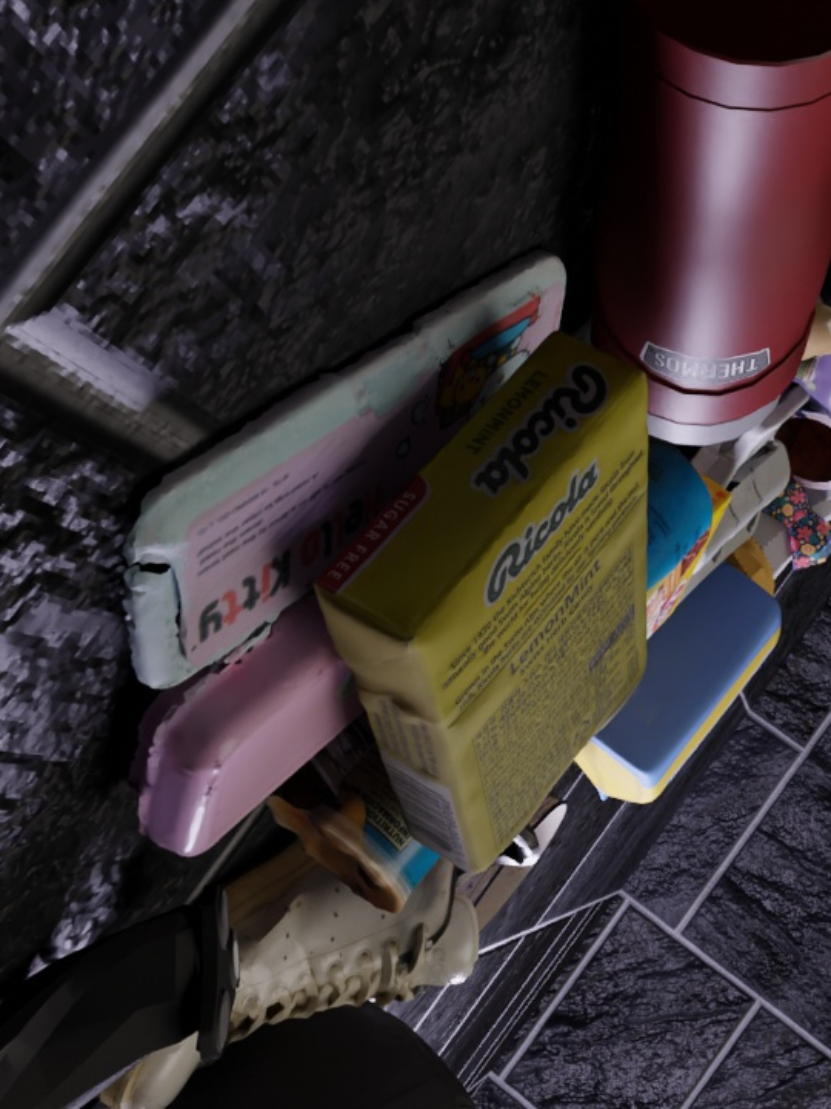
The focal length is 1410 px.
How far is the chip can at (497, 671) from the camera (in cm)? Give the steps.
Edge pixels: (680, 448), (397, 804)
True size across the view ≈ 19.5 cm
Size in pixels = sqrt((680 - 397)^2 + (804 - 448)^2) = 455 px
Depth = focal length * true size / size in pixels = 1410 * 19.5 / 455 = 60.4 cm
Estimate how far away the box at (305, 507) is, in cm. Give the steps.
Edge pixels: (495, 274), (190, 855)
True size across the view ≈ 21.8 cm
Size in pixels = sqrt((495 - 190)^2 + (855 - 274)^2) = 656 px
Depth = focal length * true size / size in pixels = 1410 * 21.8 / 656 = 46.9 cm
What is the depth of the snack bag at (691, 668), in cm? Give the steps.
Edge pixels: (759, 585), (597, 789)
True size across the view ≈ 18.8 cm
Size in pixels = sqrt((759 - 597)^2 + (789 - 585)^2) = 260 px
Depth = focal length * true size / size in pixels = 1410 * 18.8 / 260 = 102.0 cm
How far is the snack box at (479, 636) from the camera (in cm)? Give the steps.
Edge pixels: (571, 337), (466, 871)
True size across the view ≈ 18.7 cm
Size in pixels = sqrt((571 - 466)^2 + (871 - 337)^2) = 544 px
Depth = focal length * true size / size in pixels = 1410 * 18.7 / 544 = 48.5 cm
